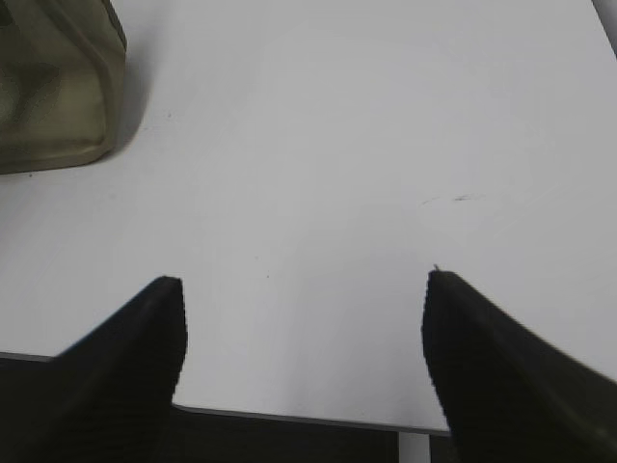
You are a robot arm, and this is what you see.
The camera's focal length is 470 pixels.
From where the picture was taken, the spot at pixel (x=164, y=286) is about 10.9 centimetres away.
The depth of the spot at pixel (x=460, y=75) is 39.4 centimetres.
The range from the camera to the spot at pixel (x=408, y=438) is 26.5 centimetres.
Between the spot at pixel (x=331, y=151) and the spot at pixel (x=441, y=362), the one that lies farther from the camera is the spot at pixel (x=331, y=151).
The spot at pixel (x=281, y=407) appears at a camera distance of 25.8 centimetres.
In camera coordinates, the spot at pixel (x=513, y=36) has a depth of 41.8 centimetres.
